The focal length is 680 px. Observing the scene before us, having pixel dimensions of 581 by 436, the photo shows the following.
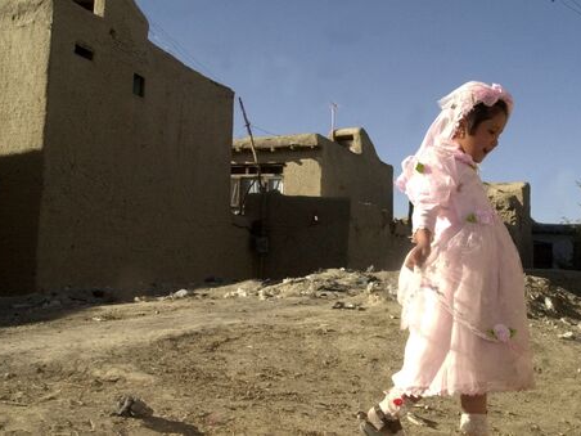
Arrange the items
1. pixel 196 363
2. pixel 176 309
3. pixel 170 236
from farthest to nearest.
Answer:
1. pixel 170 236
2. pixel 176 309
3. pixel 196 363

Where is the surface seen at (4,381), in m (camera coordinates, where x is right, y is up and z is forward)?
(-1.29, -0.74, 3.09)

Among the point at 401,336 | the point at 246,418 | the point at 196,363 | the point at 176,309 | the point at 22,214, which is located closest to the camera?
the point at 246,418

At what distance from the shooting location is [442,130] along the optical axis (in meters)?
2.65

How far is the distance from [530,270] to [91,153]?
1119 centimetres

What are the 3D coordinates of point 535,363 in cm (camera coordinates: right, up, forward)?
(150, -89, 410)

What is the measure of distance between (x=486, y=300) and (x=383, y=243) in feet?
39.4

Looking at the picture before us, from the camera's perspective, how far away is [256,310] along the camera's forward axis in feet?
18.0

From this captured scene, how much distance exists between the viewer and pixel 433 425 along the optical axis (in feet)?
9.72

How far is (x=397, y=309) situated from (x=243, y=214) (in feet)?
27.6

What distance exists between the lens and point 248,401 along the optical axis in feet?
9.78

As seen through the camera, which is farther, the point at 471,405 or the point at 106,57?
the point at 106,57

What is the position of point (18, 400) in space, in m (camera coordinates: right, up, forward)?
(-1.12, -0.75, 2.83)

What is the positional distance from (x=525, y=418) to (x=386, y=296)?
7.90 ft

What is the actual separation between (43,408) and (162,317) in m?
2.53

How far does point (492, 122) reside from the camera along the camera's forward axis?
253 cm

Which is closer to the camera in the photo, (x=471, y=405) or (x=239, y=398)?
(x=471, y=405)

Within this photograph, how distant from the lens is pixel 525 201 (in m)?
20.9

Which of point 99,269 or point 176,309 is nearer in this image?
point 176,309

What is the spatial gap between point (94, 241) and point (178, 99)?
312cm

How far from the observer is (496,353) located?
227 cm

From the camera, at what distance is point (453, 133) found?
2.58m

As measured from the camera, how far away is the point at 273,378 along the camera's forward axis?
11.2 feet
